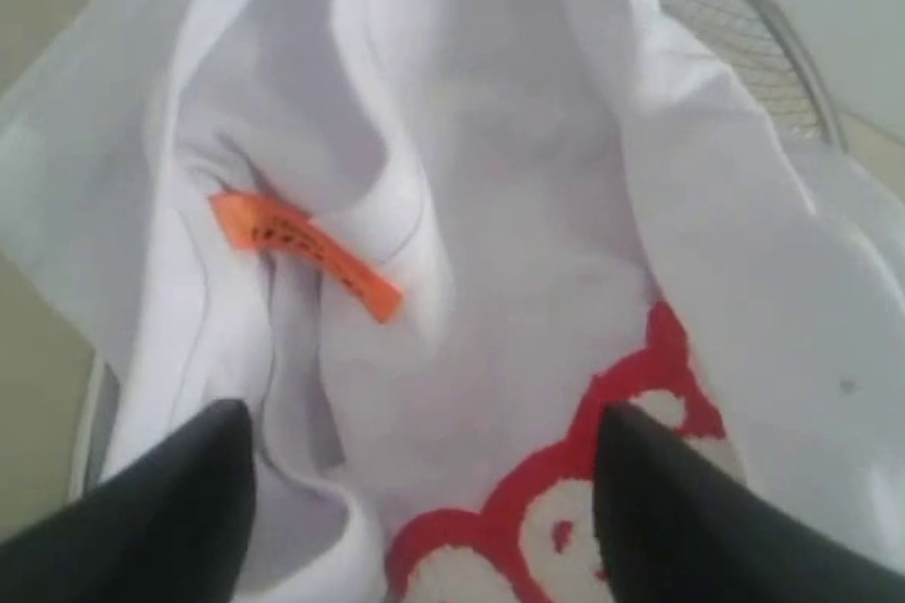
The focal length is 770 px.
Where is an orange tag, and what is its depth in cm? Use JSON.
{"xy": [304, 254], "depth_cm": 19.8}
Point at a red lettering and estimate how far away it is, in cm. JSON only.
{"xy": [573, 530], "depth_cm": 21.3}
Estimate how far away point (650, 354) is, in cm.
22.7
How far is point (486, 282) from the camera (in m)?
0.241
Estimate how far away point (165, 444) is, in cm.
9.7
